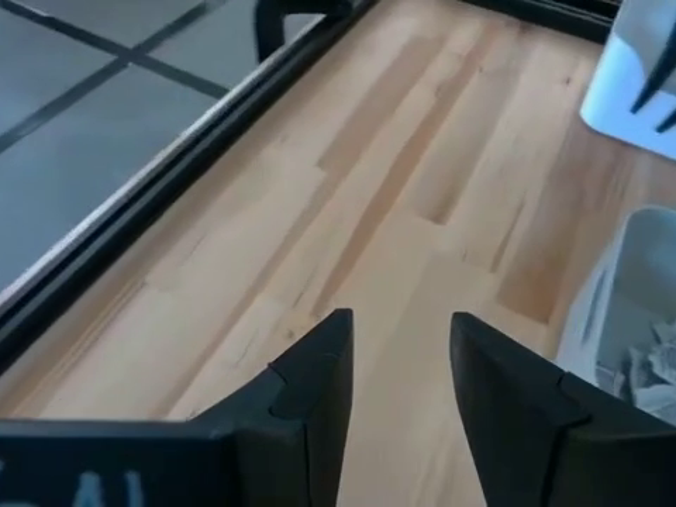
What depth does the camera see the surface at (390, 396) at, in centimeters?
Depth: 26.6 centimeters.
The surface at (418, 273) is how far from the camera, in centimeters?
I'd estimate 31.5 centimeters.
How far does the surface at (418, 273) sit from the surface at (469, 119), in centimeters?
roughly 18.1 centimeters
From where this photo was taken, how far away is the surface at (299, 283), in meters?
The depth is 0.309 meters.
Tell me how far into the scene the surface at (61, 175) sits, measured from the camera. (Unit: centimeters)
I'd say 160.4 centimeters.
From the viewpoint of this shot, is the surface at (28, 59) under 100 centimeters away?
No.
